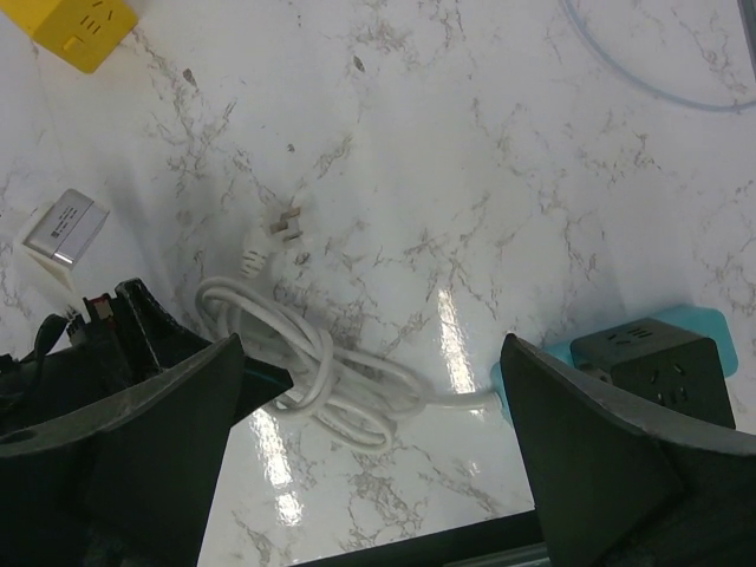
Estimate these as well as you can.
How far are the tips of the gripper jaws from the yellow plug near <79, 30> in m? It's 0.326 m.
